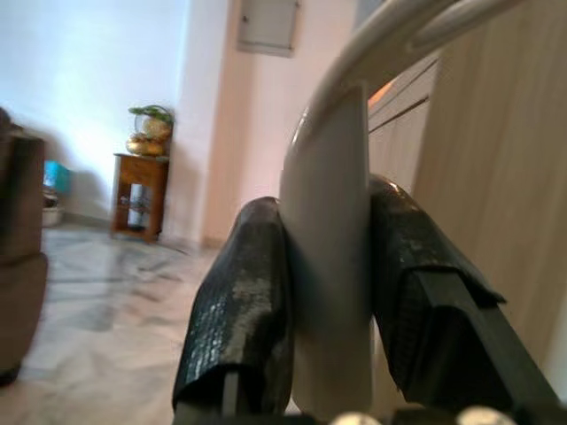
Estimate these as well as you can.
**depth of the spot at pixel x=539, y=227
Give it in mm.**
The depth is 852 mm.

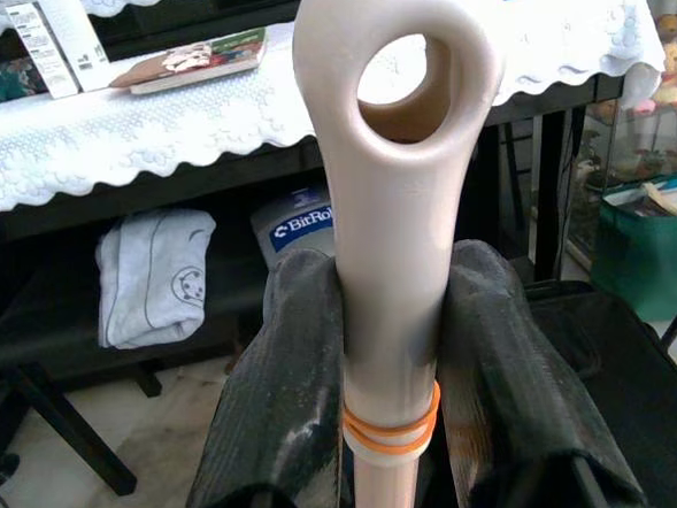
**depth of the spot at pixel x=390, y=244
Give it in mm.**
The depth is 73 mm.

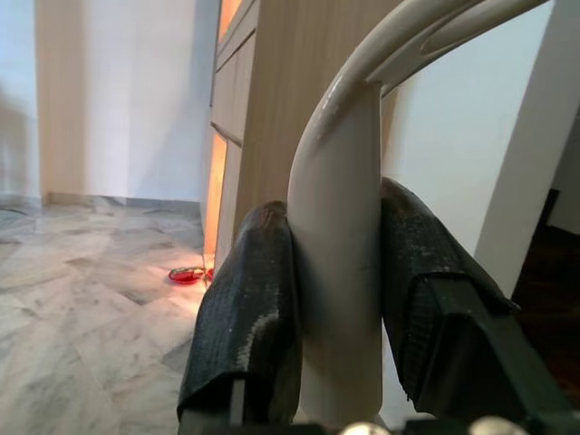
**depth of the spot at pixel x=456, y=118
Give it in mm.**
The depth is 818 mm.

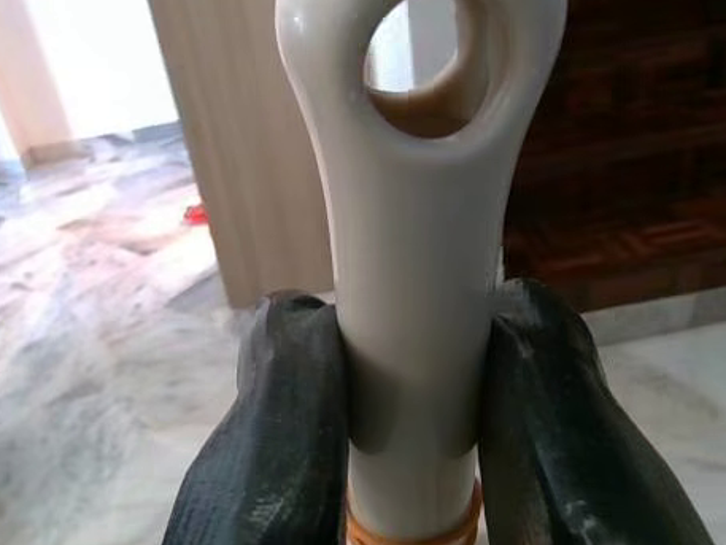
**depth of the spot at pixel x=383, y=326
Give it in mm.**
The depth is 78 mm.

